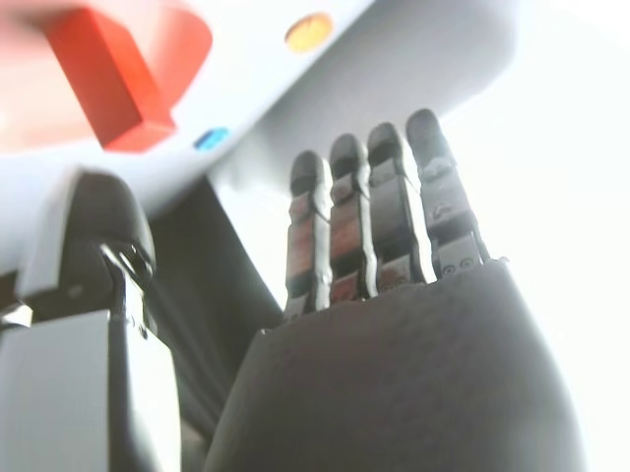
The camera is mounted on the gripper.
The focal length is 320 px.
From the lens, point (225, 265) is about 0.838 metres away.
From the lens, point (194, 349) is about 0.790 metres away.
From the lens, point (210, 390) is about 0.777 metres away.
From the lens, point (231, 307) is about 0.824 metres away.
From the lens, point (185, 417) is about 0.754 metres away.
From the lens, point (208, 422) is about 0.762 metres away.
